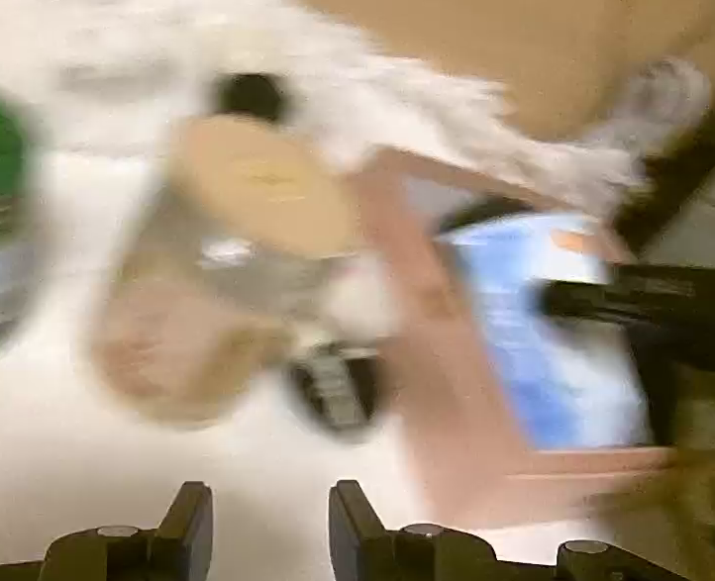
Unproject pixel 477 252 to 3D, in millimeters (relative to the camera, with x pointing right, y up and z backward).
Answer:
(64, 20, -391)

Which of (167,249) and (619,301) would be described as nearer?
(167,249)

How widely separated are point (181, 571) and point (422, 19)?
1.362ft

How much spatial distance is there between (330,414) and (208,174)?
122mm

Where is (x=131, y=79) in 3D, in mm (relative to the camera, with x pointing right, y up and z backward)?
(-110, 105, -342)

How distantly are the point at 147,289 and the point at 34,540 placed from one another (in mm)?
97

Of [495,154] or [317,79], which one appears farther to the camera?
[495,154]

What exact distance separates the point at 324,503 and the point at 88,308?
0.433 feet

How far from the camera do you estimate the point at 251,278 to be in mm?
243

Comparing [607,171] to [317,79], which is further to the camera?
[607,171]

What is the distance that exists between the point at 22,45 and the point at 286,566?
10.35 inches

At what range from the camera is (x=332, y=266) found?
257mm

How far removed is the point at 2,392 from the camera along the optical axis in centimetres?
25.5

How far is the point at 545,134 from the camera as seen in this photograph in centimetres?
53.2

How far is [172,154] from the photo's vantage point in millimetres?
235

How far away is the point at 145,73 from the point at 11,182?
145 millimetres

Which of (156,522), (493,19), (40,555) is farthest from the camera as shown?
(493,19)

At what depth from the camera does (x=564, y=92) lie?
20.11 inches

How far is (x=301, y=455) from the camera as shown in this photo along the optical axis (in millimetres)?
320

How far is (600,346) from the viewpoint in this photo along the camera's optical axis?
0.393 metres

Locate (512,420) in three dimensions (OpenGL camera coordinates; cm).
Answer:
(6.6, -5.4, -30.3)

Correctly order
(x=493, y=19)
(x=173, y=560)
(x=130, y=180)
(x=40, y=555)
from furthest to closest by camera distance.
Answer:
(x=493, y=19)
(x=130, y=180)
(x=40, y=555)
(x=173, y=560)

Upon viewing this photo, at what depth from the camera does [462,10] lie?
0.447 m
